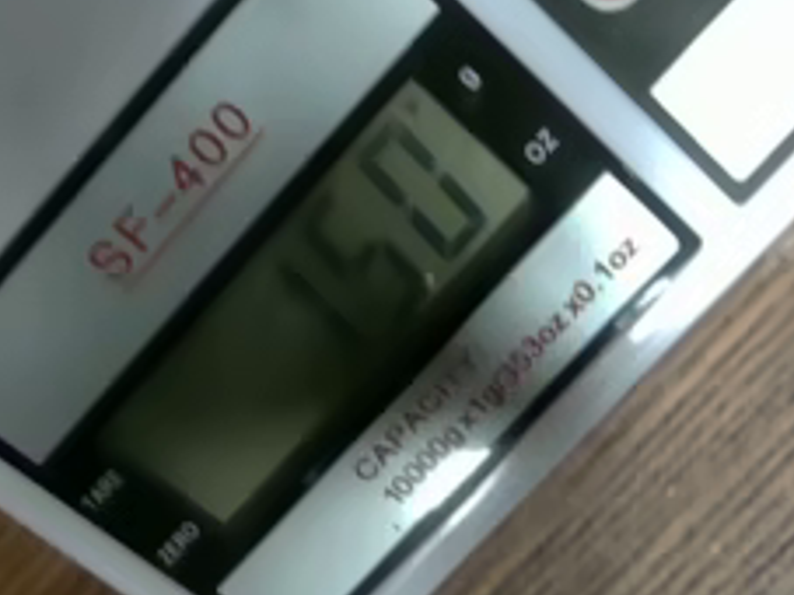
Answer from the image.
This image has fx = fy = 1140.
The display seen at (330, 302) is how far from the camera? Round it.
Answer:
12 cm
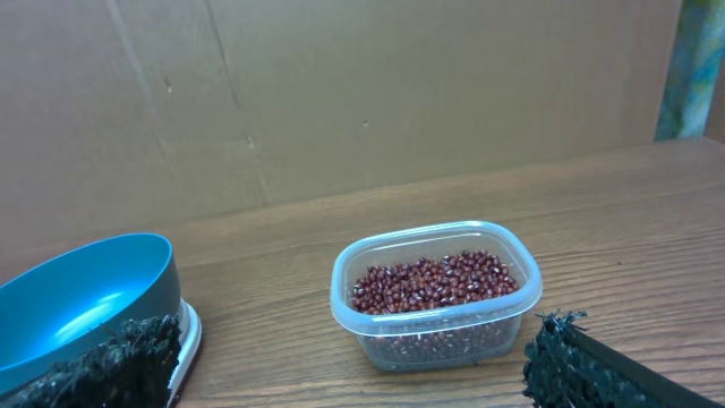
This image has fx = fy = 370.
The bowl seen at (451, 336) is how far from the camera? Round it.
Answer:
26 cm
